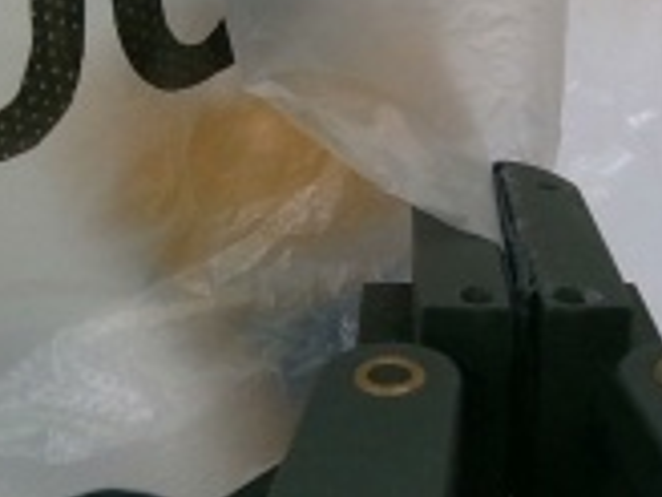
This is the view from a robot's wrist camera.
The distance from the camera to pixel <538, 333> is 8.2 cm.
Between pixel <639, 393> and pixel <215, 276>, the distance is 11.5 cm.
The distance from pixel <127, 14> to pixel <228, 107> is 2.5 cm.
The estimated distance from pixel <603, 482> to pixel <538, 333> is 1.5 cm.
